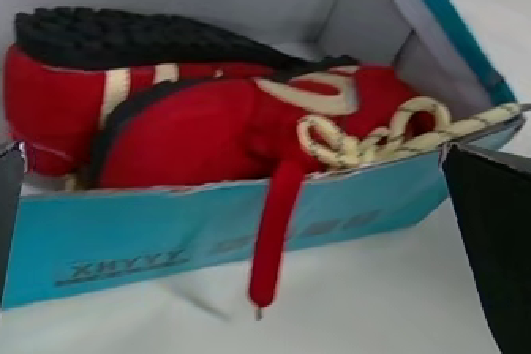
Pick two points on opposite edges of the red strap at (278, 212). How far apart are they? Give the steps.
True span ≈ 5.1 cm
Edges: (256, 305), (292, 158)
Span in pixels = √((292 - 256)² + (305 - 158)²) = 151 px
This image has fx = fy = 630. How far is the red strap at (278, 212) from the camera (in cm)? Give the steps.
Depth = focal length × true span / span in pixels = 630 × 5.1 / 151 = 21.3 cm
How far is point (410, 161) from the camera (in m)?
0.215
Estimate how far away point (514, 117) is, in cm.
22.2
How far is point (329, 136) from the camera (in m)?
0.216
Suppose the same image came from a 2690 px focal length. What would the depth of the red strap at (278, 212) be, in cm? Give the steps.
Depth = focal length × true span / span in pixels = 2690 × 5.1 / 151 = 90.9 cm
